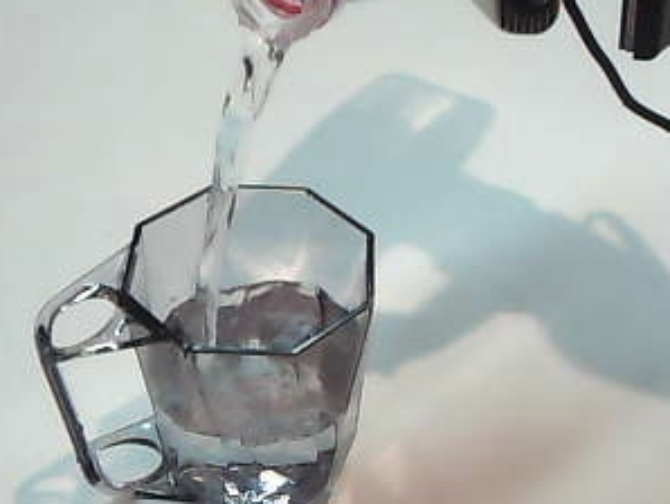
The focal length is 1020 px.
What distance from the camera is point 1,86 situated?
56.8cm

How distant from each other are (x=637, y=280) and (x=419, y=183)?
4.57 inches

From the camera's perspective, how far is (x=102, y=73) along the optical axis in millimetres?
581

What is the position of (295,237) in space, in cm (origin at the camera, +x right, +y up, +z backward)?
(-1.3, 0.5, -34.1)

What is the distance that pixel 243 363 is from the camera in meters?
0.295

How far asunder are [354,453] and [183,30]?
32.8 centimetres

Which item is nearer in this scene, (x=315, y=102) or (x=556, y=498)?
(x=556, y=498)

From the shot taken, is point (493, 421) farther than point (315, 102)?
No

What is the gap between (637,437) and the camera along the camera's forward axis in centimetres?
39.6

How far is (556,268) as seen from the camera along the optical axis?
46.7cm

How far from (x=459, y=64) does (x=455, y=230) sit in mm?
148

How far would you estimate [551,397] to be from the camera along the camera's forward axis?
1.344ft

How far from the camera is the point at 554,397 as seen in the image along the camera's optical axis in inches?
16.13

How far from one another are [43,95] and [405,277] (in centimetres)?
23.9

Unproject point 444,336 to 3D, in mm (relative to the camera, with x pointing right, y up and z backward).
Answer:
(46, -36, -433)

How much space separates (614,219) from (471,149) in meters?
0.083

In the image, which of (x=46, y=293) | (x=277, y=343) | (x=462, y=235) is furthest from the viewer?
(x=462, y=235)

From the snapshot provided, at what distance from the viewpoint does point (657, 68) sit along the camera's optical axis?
59.6 cm

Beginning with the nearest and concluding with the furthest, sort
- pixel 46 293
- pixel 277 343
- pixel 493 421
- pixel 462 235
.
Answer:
1. pixel 277 343
2. pixel 493 421
3. pixel 46 293
4. pixel 462 235

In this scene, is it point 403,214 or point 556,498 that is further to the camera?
point 403,214

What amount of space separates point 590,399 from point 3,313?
0.249 m

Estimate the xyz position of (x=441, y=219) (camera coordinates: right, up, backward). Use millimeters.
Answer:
(51, 16, -492)

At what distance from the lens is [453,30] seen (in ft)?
2.050
